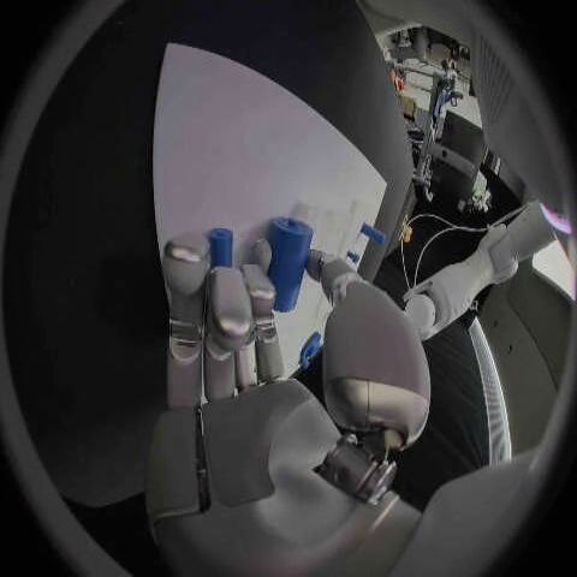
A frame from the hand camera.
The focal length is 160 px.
How far is the blue cylinder @ 289,257 from me, looking through this camera (centimeters)? Answer in JSON.
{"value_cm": 12.5}
From the camera, how far is the spot at pixel 148,384 (centimeters)? Answer in JSON.
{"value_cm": 10.2}
Can you tell me which is farther away, the spot at pixel 230,247 or the spot at pixel 257,232? Answer in JSON.
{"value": "spot at pixel 257,232"}
The spot at pixel 316,144 is how far from the camera (centimeters)? Answer in JSON.
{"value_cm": 11.6}
